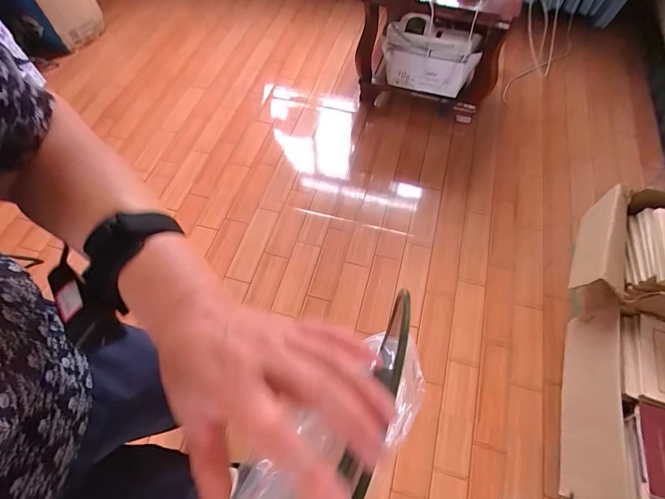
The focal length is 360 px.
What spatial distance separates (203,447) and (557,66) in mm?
2422

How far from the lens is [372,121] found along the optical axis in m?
1.822

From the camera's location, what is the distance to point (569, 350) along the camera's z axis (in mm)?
1114

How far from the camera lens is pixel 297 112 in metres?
2.333

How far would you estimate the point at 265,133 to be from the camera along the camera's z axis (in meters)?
1.698

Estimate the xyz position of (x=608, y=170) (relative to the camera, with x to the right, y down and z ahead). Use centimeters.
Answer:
(122.3, -35.0, 160.5)

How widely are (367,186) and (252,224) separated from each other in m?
1.055

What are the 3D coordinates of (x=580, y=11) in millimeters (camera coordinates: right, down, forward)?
(1451, -1395, 2122)

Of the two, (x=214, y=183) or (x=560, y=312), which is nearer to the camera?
(x=560, y=312)

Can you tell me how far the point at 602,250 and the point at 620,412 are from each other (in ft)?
1.478

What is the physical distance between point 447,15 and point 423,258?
3.145ft

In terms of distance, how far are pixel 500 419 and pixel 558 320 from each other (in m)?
0.390

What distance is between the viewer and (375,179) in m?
2.157

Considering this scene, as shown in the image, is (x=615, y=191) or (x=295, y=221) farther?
(x=295, y=221)

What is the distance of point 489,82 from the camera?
156.8 centimetres

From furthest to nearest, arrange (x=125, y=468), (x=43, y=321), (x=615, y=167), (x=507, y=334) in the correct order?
(x=615, y=167) > (x=507, y=334) > (x=125, y=468) > (x=43, y=321)

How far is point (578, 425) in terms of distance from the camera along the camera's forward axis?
3.259ft

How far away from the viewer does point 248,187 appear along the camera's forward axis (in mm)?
1592

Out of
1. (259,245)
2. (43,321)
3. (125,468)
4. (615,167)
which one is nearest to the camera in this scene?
(43,321)

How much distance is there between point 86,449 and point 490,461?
3.257 ft

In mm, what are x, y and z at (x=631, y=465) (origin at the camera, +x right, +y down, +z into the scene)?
(704, 509, 852)

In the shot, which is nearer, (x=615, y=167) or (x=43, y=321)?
(x=43, y=321)

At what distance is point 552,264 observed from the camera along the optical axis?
1336 mm
